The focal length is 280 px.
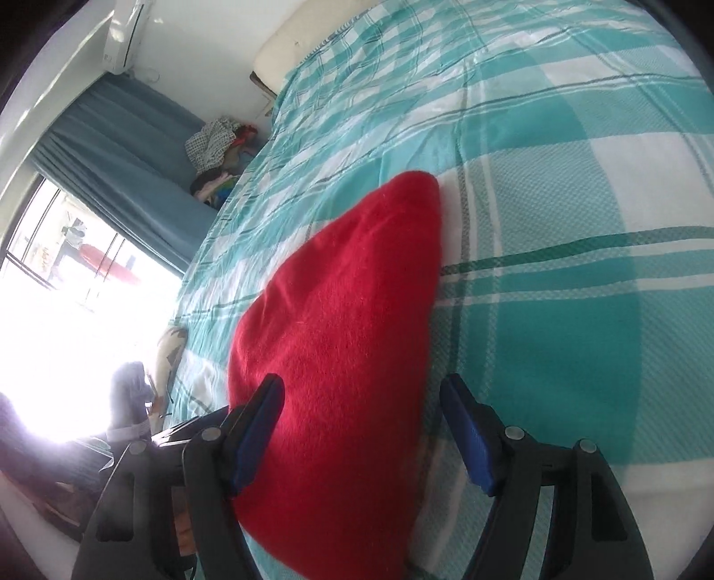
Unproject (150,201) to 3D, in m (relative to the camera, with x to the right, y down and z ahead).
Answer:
(-1.479, -0.737, 1.406)

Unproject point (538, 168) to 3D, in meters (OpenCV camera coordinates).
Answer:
(0.107, -0.083, 0.124)

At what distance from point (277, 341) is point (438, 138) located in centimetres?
21.2

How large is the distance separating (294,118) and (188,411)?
121.1cm

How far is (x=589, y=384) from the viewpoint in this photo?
78mm

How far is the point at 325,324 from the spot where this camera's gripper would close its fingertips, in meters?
0.04

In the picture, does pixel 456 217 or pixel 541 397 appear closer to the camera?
pixel 541 397

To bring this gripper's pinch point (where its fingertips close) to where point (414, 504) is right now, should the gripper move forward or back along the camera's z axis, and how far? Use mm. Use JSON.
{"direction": "back", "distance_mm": 24}

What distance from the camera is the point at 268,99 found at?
148.8cm

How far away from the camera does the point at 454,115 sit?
0.671ft

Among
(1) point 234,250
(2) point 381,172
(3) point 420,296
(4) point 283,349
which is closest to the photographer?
(3) point 420,296

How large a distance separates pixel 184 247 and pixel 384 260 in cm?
198.2

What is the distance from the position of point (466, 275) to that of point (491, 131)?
126mm

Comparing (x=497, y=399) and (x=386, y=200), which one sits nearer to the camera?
(x=497, y=399)

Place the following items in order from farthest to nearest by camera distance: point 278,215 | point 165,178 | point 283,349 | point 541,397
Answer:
1. point 165,178
2. point 278,215
3. point 283,349
4. point 541,397

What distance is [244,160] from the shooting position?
1.83m

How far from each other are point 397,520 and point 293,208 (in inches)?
15.45

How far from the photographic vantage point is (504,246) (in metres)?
0.13

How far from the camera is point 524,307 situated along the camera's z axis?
0.366ft

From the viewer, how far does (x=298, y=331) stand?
17.6cm

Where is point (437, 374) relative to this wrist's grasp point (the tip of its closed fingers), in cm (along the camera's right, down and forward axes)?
(3.8, -0.2, 0.2)

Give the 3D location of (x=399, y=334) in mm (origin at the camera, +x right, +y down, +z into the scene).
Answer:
(18, 13, 127)

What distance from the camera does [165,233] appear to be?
1524 millimetres

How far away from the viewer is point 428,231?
0.497 ft

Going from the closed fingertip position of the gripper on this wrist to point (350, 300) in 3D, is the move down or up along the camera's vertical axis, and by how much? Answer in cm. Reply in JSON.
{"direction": "up", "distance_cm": 4.0}

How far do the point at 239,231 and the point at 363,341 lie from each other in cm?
59.7

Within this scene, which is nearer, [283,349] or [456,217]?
[456,217]
